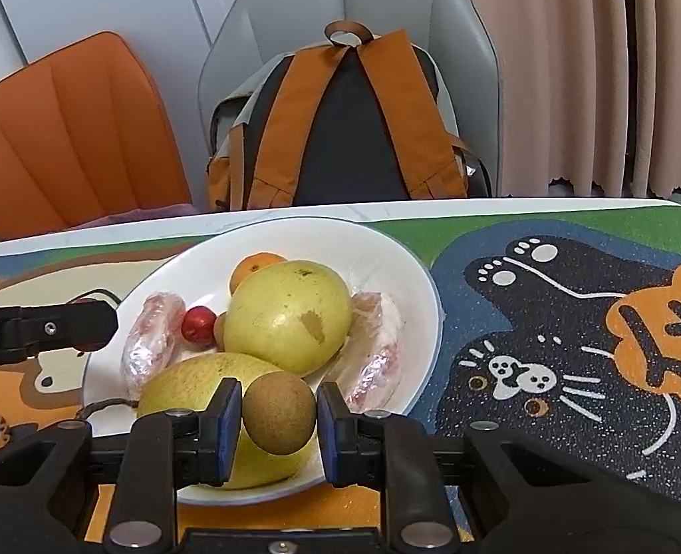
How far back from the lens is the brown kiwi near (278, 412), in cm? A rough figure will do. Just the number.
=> 13
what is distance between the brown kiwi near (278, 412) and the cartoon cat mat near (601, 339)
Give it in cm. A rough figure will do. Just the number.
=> 22
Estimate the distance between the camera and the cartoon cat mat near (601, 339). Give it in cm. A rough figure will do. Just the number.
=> 26
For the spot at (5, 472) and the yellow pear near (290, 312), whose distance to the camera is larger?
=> yellow pear near (290, 312)
